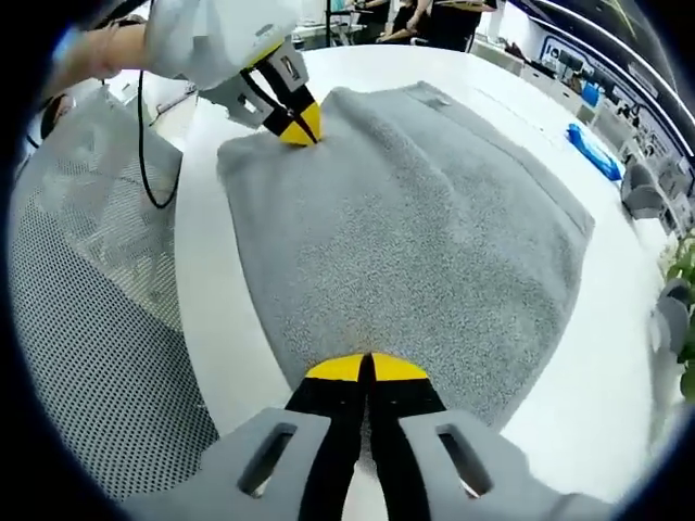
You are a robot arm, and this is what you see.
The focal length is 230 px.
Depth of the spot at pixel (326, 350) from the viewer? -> Roughly 12.2 centimeters
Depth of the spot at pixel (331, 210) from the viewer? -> Roughly 17.0 centimeters
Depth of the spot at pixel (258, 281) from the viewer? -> Roughly 14.3 centimeters
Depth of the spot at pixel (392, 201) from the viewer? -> Roughly 17.5 centimeters
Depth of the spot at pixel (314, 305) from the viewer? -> Roughly 13.5 centimeters
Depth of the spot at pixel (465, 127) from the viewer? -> Roughly 24.2 centimeters
